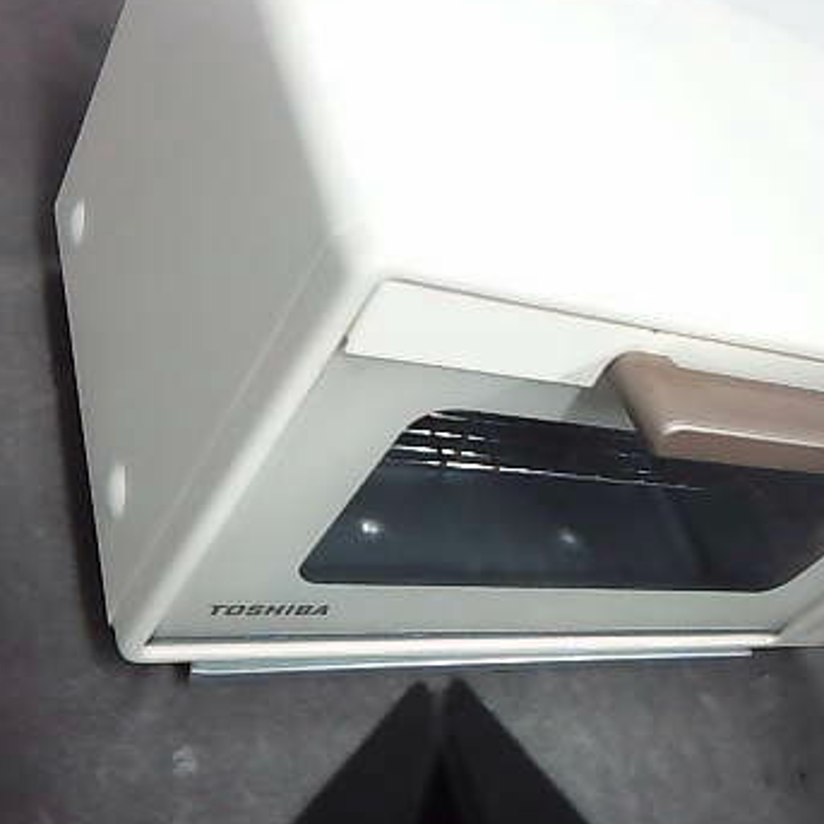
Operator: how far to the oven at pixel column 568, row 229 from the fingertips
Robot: 17.3 cm
